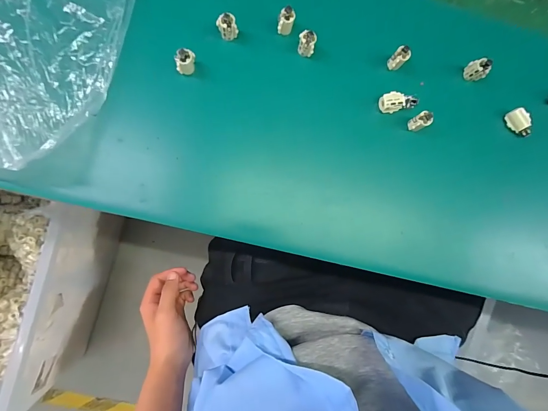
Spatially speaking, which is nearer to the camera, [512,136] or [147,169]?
[147,169]

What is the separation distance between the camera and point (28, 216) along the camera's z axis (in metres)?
0.72

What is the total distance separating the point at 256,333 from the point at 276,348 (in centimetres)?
2.7

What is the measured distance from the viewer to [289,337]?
0.37 m

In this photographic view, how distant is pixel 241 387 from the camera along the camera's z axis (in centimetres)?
30.6

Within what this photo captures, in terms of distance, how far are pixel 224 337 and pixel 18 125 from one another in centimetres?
31.7

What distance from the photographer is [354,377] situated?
331 millimetres

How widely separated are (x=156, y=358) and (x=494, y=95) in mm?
508

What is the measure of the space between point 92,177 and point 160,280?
20.9cm

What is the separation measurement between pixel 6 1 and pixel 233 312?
1.336 feet

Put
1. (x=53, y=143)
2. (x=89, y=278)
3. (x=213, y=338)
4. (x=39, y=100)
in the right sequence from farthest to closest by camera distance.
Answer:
1. (x=89, y=278)
2. (x=213, y=338)
3. (x=39, y=100)
4. (x=53, y=143)

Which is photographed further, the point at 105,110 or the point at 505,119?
the point at 505,119

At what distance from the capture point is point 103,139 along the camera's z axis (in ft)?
0.94

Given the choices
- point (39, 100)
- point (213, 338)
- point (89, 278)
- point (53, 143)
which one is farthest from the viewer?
point (89, 278)

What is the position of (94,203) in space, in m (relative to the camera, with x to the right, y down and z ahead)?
(-0.162, -0.002, 0.273)

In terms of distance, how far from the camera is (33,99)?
0.891 ft

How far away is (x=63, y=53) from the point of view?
0.911 ft

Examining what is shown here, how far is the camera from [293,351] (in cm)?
32.7

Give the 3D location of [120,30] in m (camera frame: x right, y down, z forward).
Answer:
(-0.142, -0.162, 0.279)

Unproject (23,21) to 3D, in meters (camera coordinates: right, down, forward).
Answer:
(-0.230, -0.169, 0.277)

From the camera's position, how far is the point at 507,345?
3.019ft

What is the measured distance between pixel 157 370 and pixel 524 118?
1.682 feet

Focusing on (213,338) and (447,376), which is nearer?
(447,376)
